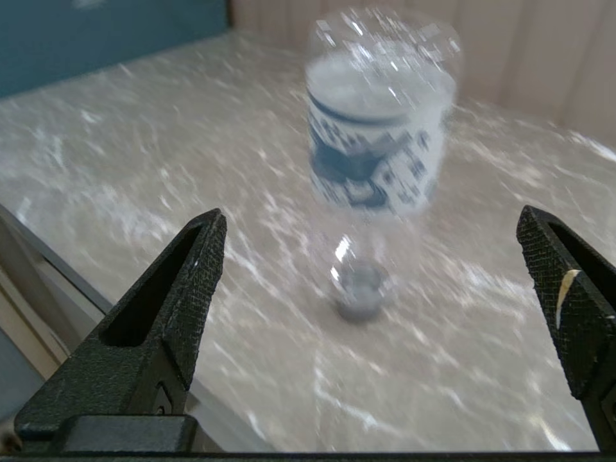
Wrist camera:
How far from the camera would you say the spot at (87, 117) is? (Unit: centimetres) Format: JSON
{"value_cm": 52.4}
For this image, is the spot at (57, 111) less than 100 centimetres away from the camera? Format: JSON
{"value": true}
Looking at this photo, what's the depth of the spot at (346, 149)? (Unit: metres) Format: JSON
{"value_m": 0.177}
